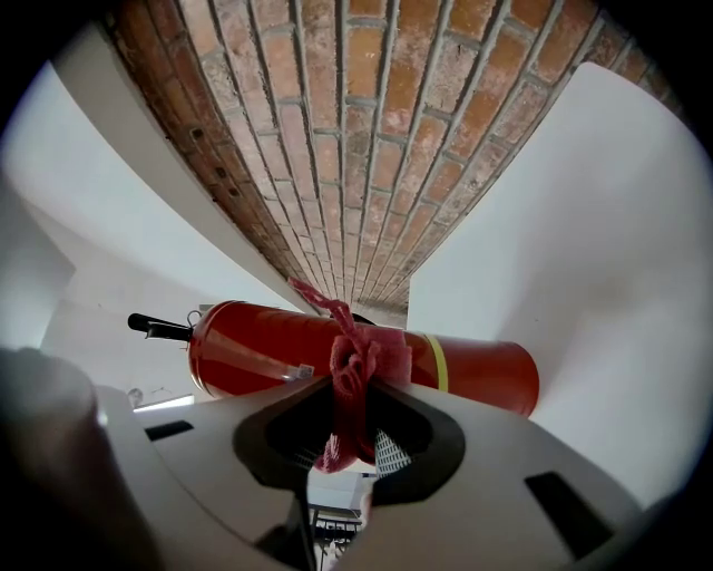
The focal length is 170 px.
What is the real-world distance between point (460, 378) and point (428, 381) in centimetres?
3.2

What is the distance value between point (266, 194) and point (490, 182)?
536mm

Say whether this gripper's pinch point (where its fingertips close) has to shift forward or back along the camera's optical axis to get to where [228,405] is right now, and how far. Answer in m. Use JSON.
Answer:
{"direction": "back", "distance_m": 0.054}

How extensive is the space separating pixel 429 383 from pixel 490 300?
22.1 cm

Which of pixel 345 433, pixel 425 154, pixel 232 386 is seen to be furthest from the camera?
pixel 425 154

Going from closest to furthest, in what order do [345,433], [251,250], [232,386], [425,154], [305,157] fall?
1. [345,433]
2. [232,386]
3. [425,154]
4. [305,157]
5. [251,250]

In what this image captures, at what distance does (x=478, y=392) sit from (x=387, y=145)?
1.246 feet

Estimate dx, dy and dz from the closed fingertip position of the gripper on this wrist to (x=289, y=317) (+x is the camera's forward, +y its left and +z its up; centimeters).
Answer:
(6.0, 5.8, 3.1)

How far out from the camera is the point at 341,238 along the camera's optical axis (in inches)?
21.99

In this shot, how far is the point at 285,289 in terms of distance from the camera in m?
1.061

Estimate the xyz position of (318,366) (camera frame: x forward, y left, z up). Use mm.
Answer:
(133, 28, -59)

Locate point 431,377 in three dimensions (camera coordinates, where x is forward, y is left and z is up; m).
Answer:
(0.132, -0.070, -0.072)

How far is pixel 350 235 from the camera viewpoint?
53.7cm

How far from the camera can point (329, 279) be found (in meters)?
0.994

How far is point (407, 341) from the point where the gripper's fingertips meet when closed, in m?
0.082

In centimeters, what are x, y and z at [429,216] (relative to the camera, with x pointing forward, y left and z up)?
(38.6, -19.8, 20.2)

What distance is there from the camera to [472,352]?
15.1cm

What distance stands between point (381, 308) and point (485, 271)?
1.233 m

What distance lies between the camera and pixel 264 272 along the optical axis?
2.500ft

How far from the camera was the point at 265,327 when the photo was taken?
0.149m

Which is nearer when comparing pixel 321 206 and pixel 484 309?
pixel 484 309

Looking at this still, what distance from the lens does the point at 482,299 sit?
268mm

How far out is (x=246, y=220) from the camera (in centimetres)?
51.4

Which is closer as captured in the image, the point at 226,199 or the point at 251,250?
the point at 226,199

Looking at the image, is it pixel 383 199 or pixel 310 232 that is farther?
pixel 310 232

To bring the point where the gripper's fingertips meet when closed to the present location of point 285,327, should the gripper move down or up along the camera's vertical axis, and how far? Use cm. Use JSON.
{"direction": "up", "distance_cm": 2.3}

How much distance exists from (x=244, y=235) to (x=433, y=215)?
0.693 meters
